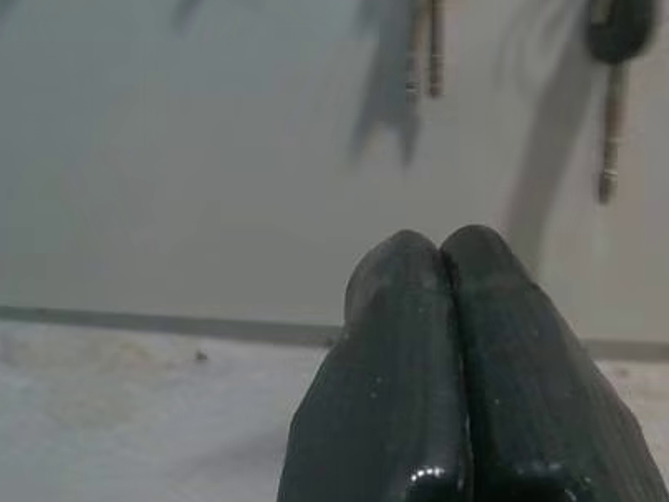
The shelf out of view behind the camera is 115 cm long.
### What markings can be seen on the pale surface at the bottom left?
It has faint yellowish-brown stains and a small dark speck.

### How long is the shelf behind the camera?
The shelf is 115 cm long.

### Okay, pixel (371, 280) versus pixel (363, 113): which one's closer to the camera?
Pixel (371, 280).

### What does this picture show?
A dark two-fingered gripper points toward a plain pale grey panel with a few keys hanging in front of it, above a whitish surface.

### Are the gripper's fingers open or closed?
Closed, with the tips together

